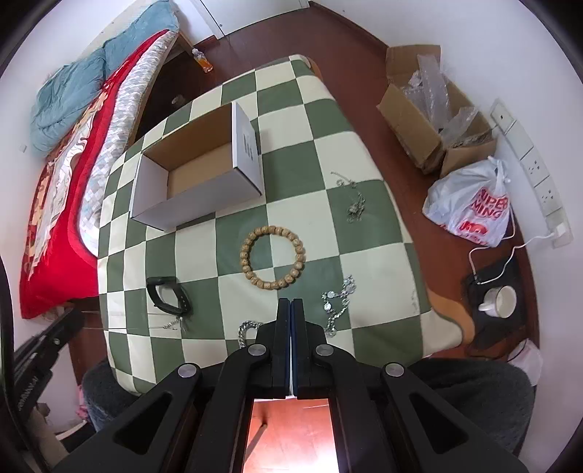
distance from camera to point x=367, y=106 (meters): 0.77
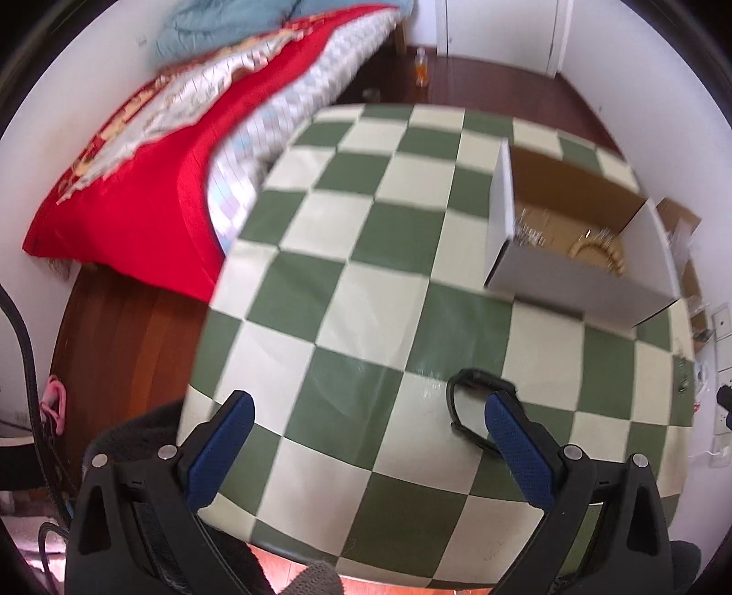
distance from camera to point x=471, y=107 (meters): 1.03
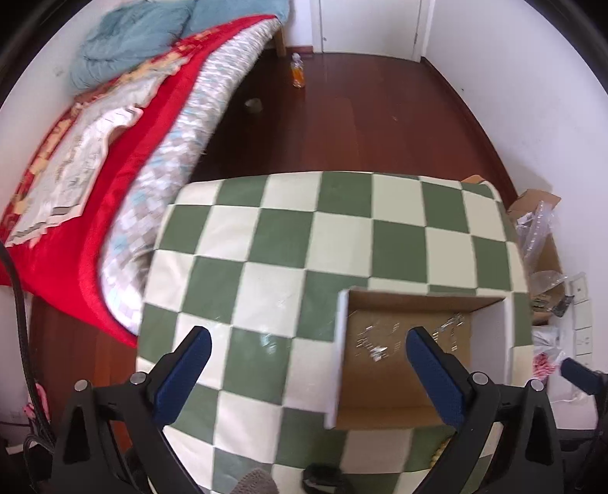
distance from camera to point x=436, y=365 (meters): 0.07
